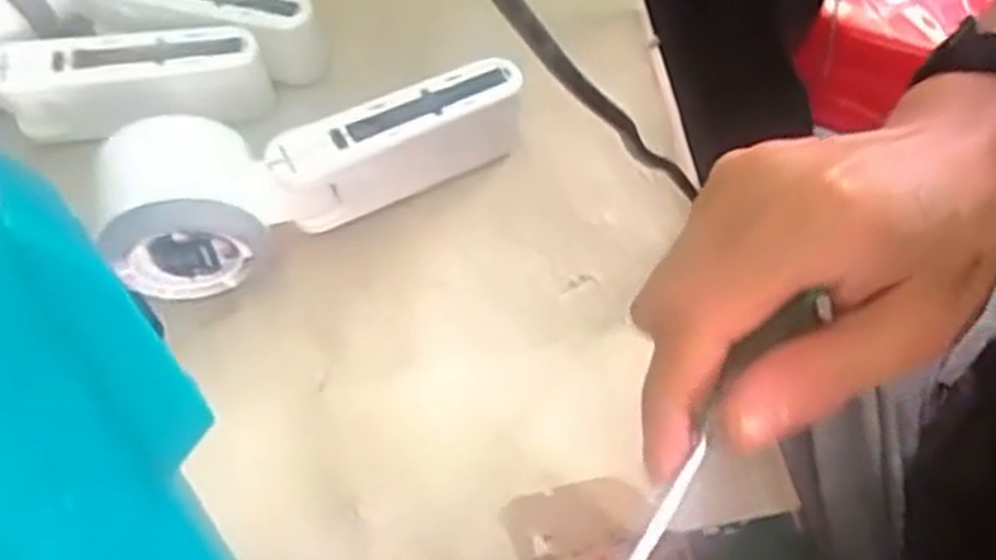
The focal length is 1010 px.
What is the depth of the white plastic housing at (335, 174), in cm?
40.0
